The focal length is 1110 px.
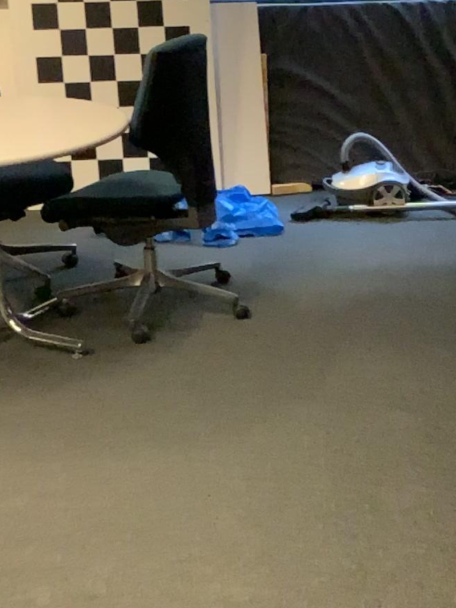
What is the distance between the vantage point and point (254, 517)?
2.73m

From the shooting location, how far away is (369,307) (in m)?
4.00

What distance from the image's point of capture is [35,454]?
3.09 meters

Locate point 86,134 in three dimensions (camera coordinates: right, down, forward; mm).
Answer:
(-442, -534, 3587)

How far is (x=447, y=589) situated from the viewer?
94.7 inches

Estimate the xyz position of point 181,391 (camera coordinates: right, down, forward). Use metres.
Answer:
(-0.14, 0.27, 3.42)

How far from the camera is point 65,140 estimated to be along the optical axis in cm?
359

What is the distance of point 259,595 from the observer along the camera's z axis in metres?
2.43

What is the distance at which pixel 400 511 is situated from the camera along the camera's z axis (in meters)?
2.72

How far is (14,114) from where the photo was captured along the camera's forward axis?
3.83 m

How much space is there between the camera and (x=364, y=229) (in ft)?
15.9

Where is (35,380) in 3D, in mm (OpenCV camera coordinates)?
(-601, 241, 3544)
